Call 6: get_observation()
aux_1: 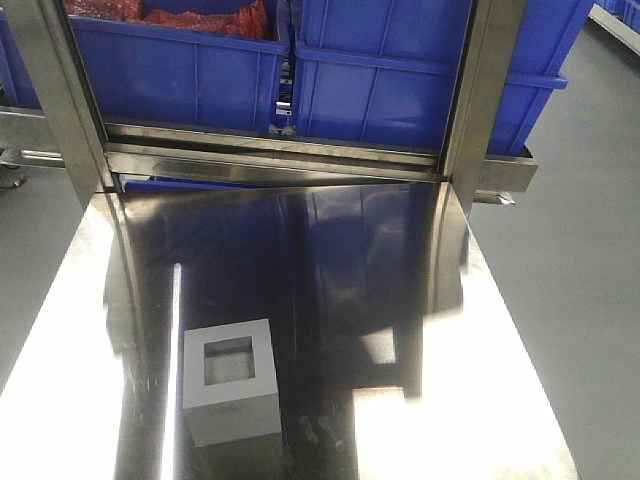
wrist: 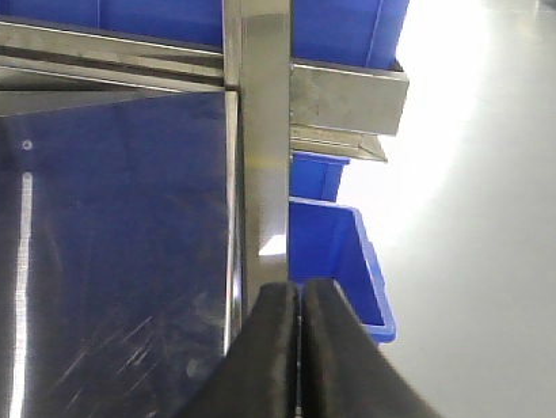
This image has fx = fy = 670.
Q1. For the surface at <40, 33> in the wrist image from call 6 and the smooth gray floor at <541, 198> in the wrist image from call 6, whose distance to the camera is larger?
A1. smooth gray floor at <541, 198> in the wrist image from call 6

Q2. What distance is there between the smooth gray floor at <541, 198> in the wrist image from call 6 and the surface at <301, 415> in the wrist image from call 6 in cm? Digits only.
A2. 212.8

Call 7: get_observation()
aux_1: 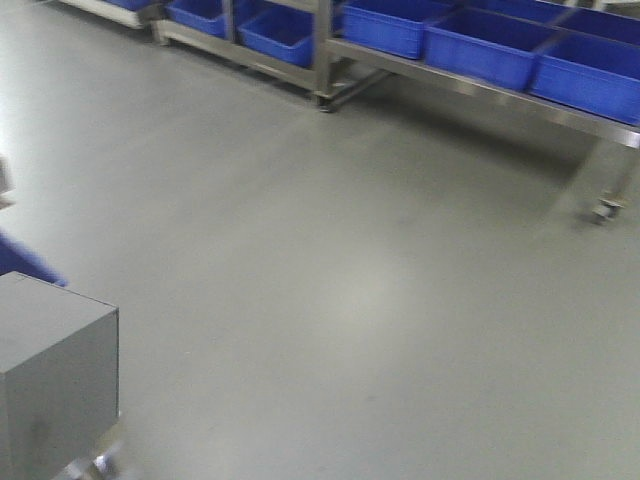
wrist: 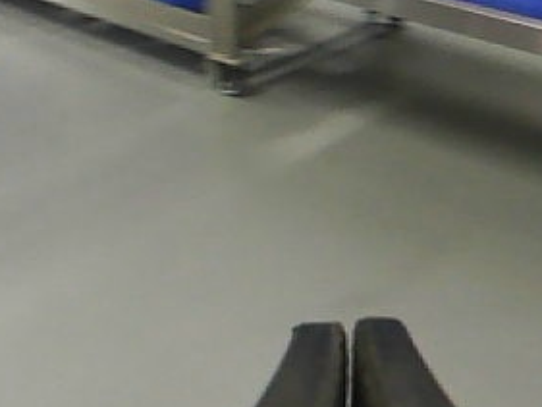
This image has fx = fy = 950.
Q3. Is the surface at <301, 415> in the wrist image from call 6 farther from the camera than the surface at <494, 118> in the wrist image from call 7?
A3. no

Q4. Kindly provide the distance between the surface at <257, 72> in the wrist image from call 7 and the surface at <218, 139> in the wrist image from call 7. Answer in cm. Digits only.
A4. 38.9

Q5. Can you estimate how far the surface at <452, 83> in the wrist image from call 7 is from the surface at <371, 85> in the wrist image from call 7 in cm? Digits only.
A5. 22.6

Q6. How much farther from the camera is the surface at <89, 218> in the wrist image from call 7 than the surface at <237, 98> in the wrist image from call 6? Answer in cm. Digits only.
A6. 134.8

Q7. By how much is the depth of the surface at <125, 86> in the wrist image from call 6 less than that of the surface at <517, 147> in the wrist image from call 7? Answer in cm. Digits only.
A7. 160.0

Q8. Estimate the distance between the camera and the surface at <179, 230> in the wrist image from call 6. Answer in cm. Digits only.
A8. 42.7

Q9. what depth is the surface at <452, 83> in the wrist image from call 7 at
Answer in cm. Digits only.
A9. 259.5

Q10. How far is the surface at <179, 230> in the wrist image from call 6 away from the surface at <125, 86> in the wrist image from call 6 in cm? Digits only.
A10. 28.7

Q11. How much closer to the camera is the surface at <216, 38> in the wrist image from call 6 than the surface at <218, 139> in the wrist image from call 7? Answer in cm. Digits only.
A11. 157.6

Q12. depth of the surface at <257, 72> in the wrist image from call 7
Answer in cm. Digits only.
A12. 261.4

